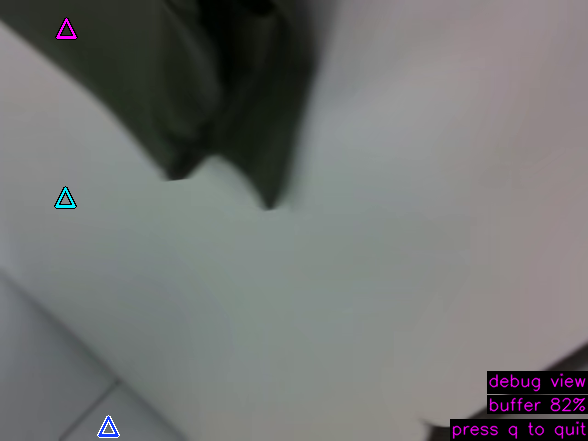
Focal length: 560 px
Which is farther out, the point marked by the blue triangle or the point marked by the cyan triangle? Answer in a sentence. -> For the point marked by the blue triangle versus the point marked by the cyan triangle, the deeper object is the point marked by the blue triangle.
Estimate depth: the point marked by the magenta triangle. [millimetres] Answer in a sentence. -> The depth of the point marked by the magenta triangle is 401 millimetres.
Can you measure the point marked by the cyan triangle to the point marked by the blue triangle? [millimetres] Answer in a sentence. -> The 3D distance between the point marked by the cyan triangle and the point marked by the blue triangle comes to 441 millimetres.
